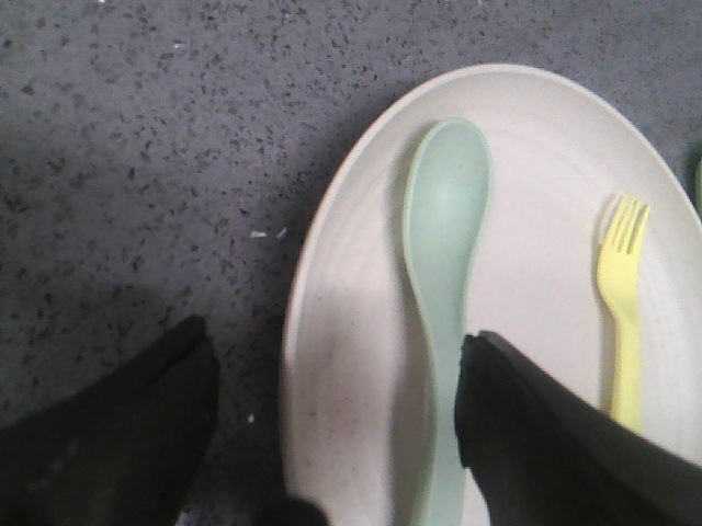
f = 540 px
**Question:** the camera and the surface at <573, 194> less than 56 cm apart?
**Answer:** yes

**Question:** What is the distance between the camera and the surface at <219, 357>?
**Answer:** It's about 15.8 cm away.

**Question:** Has the surface at <476, 217> got more than 36 cm of space between it and the camera?
**Answer:** no

**Question:** Estimate depth: the surface at <340, 384>.
**Answer:** 17.5 cm, roughly.

